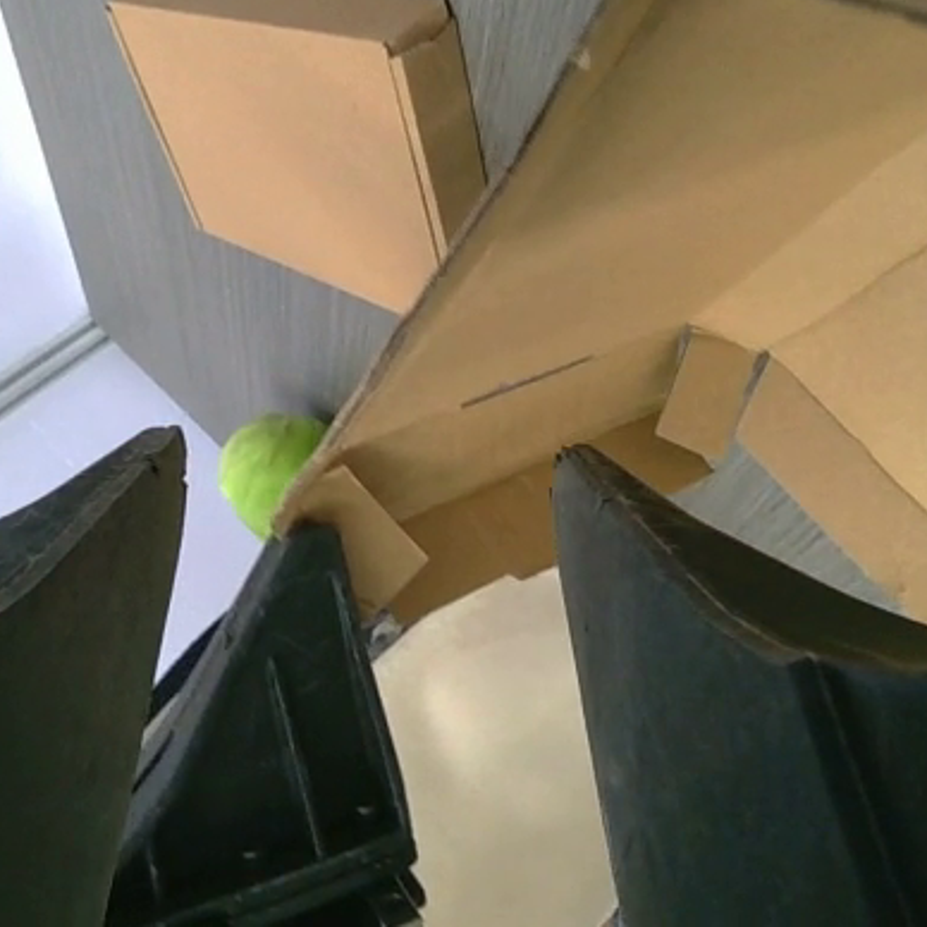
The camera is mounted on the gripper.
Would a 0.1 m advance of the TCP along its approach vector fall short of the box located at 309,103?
yes
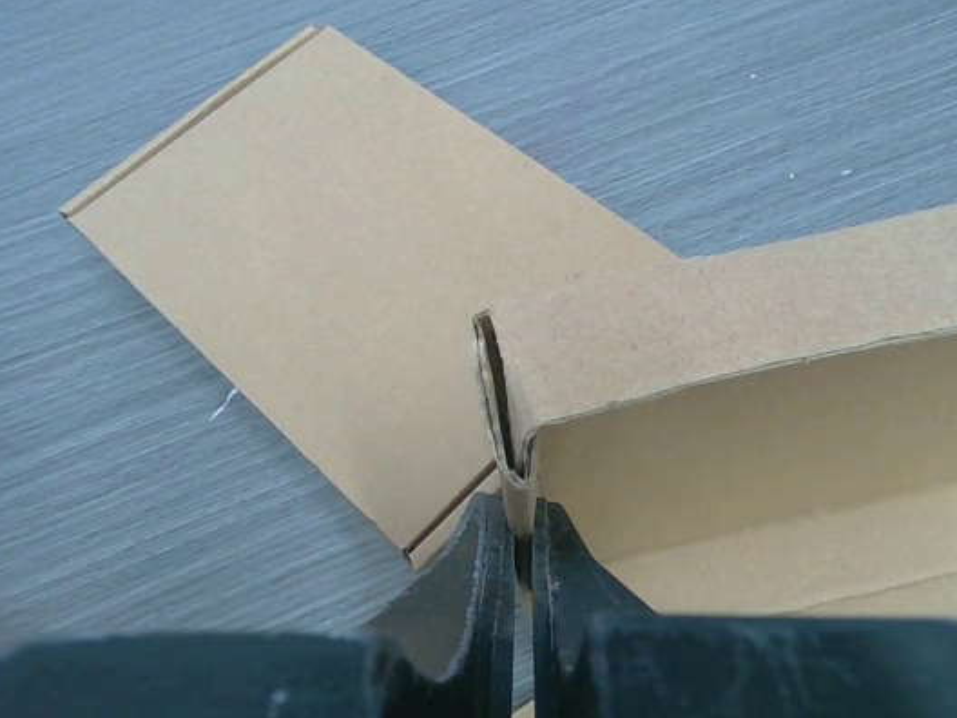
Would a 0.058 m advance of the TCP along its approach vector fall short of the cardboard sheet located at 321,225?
yes
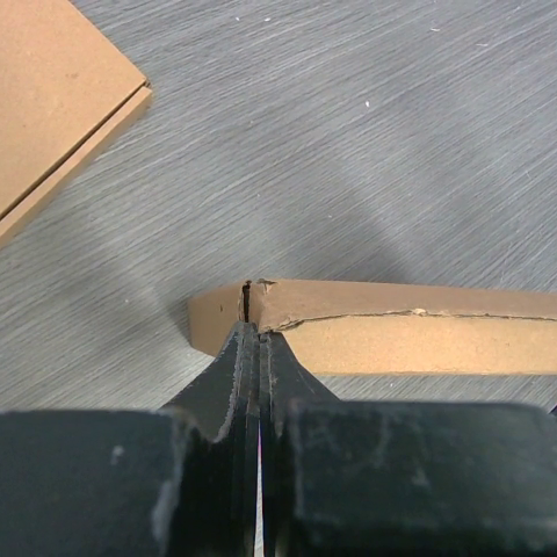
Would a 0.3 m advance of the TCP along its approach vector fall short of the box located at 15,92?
no
